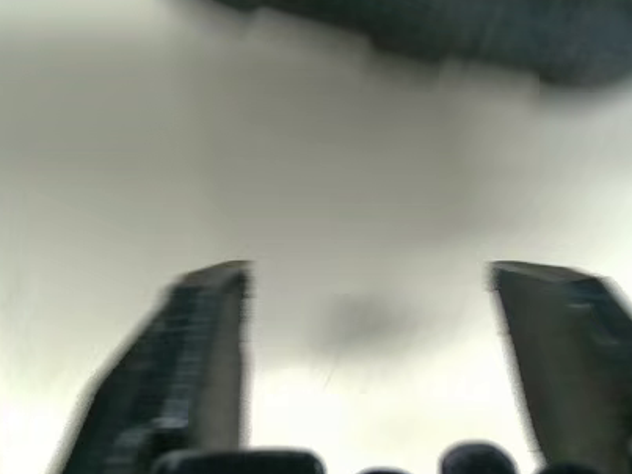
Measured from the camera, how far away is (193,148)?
130mm

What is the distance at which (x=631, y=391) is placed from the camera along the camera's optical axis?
0.07 meters

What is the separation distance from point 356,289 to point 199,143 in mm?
45

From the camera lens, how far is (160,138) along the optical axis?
0.13 m

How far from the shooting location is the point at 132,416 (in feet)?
0.21

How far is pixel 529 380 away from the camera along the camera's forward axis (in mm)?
92

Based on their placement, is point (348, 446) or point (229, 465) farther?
point (348, 446)

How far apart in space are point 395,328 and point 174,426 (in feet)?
0.25

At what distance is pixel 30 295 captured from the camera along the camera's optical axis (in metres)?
0.12

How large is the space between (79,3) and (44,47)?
0.47 inches

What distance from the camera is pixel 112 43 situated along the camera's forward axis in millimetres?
130

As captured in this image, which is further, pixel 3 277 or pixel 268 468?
pixel 3 277

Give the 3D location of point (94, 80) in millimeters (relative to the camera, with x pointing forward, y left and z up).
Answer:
(128, 45, 32)

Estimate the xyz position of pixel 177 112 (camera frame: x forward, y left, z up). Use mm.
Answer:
(131, 28, 26)

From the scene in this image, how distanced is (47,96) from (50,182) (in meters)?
0.02

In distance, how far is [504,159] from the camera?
0.15 metres

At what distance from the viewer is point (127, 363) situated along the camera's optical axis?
0.07 metres

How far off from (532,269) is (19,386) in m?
0.10

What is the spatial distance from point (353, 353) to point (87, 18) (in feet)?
0.29

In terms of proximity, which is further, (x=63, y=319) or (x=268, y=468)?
(x=63, y=319)

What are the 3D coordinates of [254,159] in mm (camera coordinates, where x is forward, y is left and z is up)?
(132, 13, 16)
